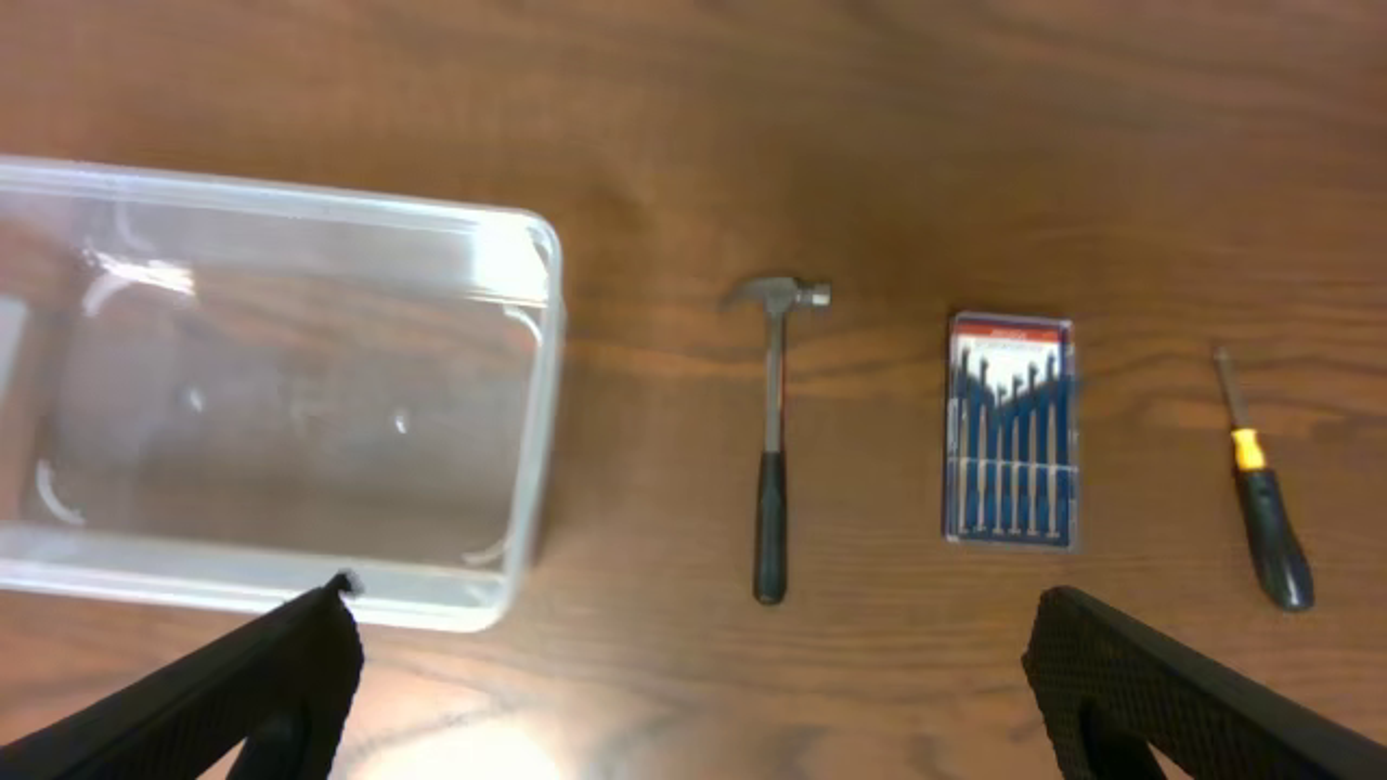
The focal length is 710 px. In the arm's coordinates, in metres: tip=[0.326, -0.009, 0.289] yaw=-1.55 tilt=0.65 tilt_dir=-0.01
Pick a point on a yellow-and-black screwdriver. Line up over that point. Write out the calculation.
Yellow-and-black screwdriver: at (1264, 488)
Spot straight below the gripper: (678, 569)
Gap right in the image ~ 0.327 m
Gap up in the image ~ 0.044 m
Image right, in the arm's axes = (cos(yaw), sin(yaw)) = (cos(-1.55), sin(-1.55)) = (0.021, -1.000)
Image up, in the arm's axes = (-sin(yaw), cos(yaw)) = (1.000, 0.021)
Move = gap right * image right + gap up * image up = 0.327 * (0.021, -1.000) + 0.044 * (1.000, 0.021) = (0.051, -0.326) m
Target = tip + move = (0.326, -0.009) + (0.051, -0.326) = (0.377, -0.335) m
Length of the move = sqrt(0.051**2 + (-0.326)**2) = 0.330 m
Lined up before moving (within 0.02 m)? 0.330 >= 0.02, so no
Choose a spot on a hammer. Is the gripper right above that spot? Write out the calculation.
Hammer: at (772, 469)
Spot straight below the gripper: (678, 569)
Gap right in the image ~ 0.052 m
Gap up in the image ~ 0.055 m
Image right, in the arm's axes = (cos(yaw), sin(yaw)) = (cos(-1.55), sin(-1.55)) = (0.021, -1.000)
Image up, in the arm's axes = (-sin(yaw), cos(yaw)) = (1.000, 0.021)
Move = gap right * image right + gap up * image up = 0.052 * (0.021, -1.000) + 0.055 * (1.000, 0.021) = (0.056, -0.051) m
Target = tip + move = (0.326, -0.009) + (0.056, -0.051) = (0.382, -0.060) m
Length of the move = sqrt(0.056**2 + (-0.051)**2) = 0.076 m
Lined up (within 0.02 m)? 0.076 >= 0.02, so no
